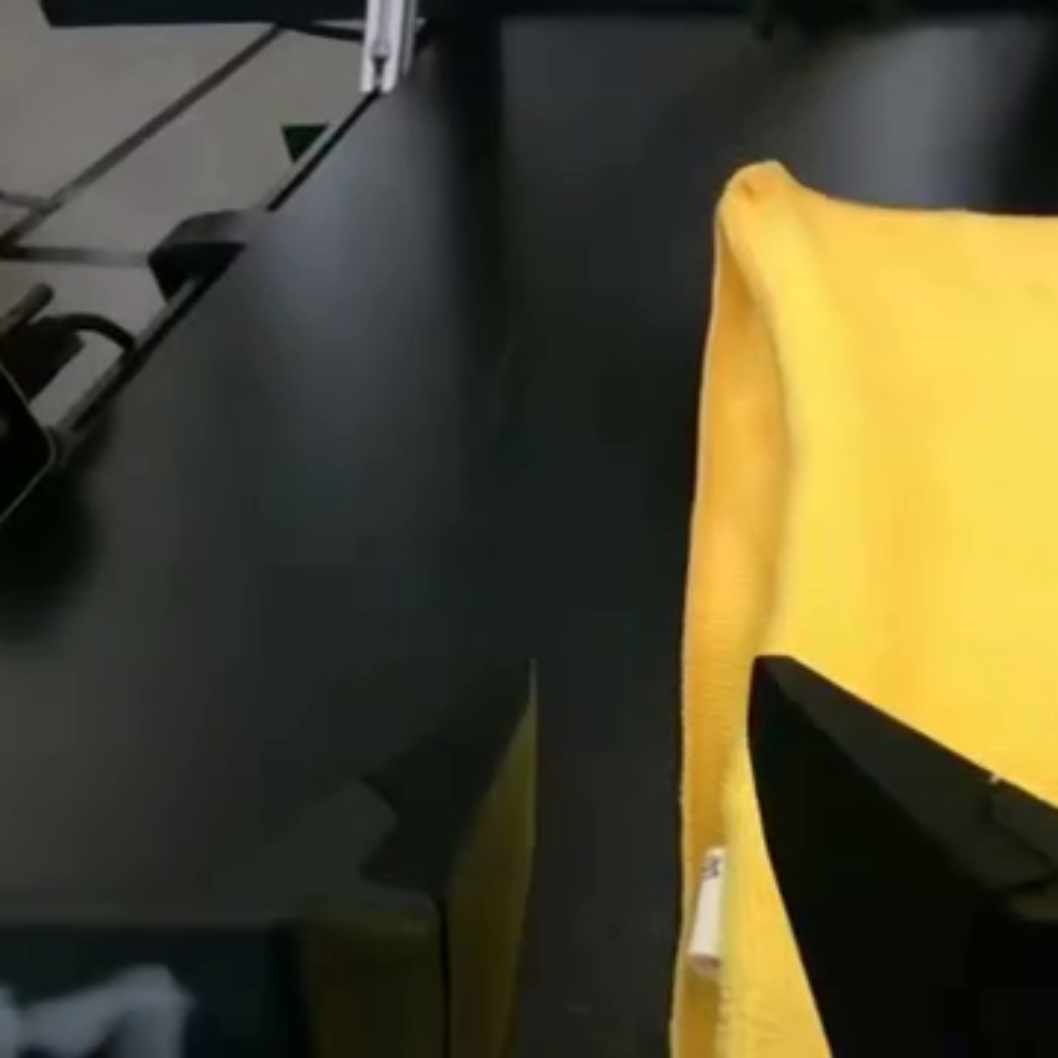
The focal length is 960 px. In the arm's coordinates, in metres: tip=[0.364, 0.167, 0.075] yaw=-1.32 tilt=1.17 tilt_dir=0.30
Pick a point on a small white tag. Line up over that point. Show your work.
Small white tag: pixel (703, 938)
Where the gripper would land: (666, 977)
Gap right in the image ~ 0.008 m
Gap up in the image ~ 0.005 m
Image right, in the arm's axes = (cos(yaw), sin(yaw)) = (cos(-1.32), sin(-1.32)) = (0.248, -0.969)
Image up, in the arm's axes = (-sin(yaw), cos(yaw)) = (0.969, 0.248)
Move = gap right * image right + gap up * image up = 0.008 * (0.248, -0.969) + 0.005 * (0.969, 0.248) = (0.007, -0.007) m
Goal = tip + move = (0.364, 0.167) + (0.007, -0.007) = (0.371, 0.160) m
Distance to move = sqrt(0.007**2 + (-0.007)**2) = 0.010 m
Already lined up (within 0.02 m)? 0.010 < 0.02, so yes
